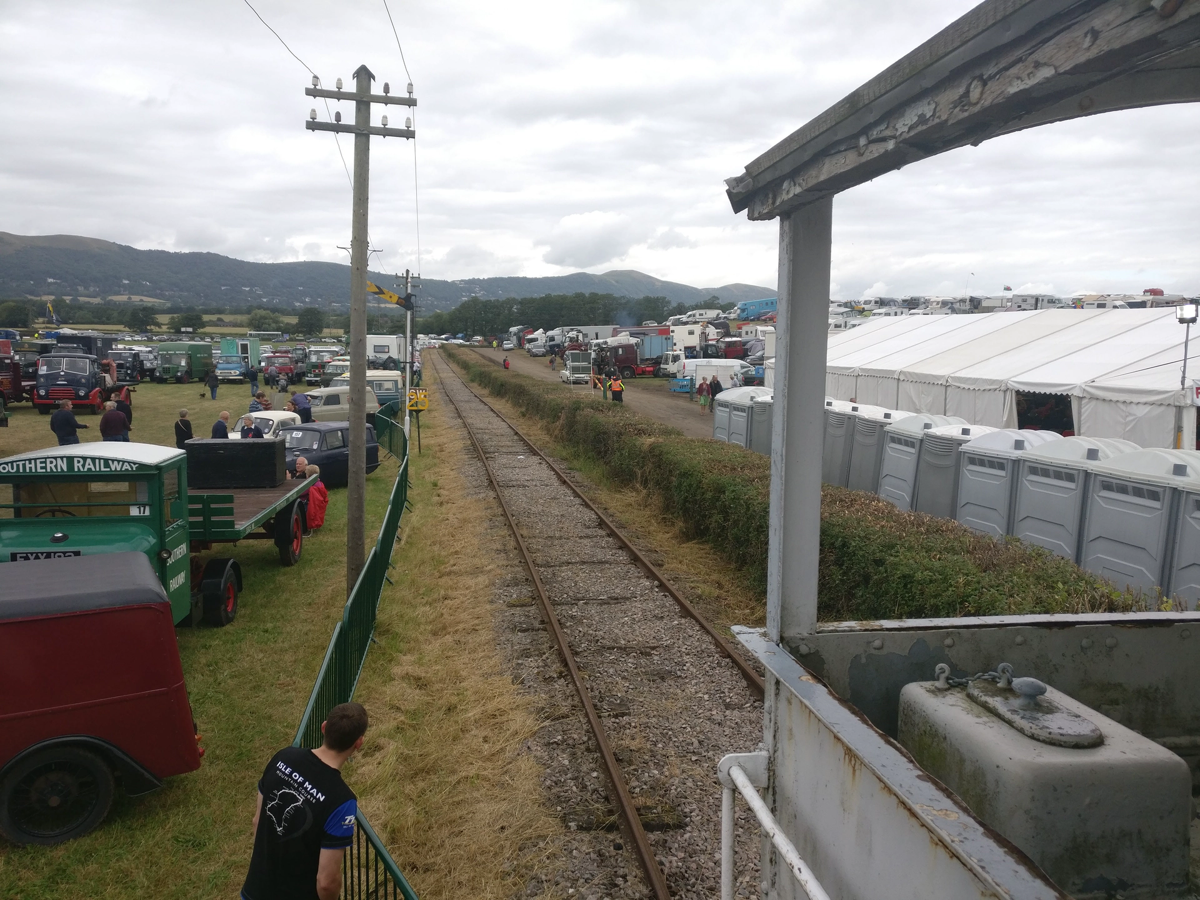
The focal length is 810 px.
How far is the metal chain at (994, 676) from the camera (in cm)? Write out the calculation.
Edges: (935, 675), (1012, 675)
Physical span ≈ 27.8 cm
Span in the image = 1012 − 935 = 77 px
Distance = focal length × physical span ÷ span in the image = 810 × 27.8 ÷ 77 = 292.4 cm
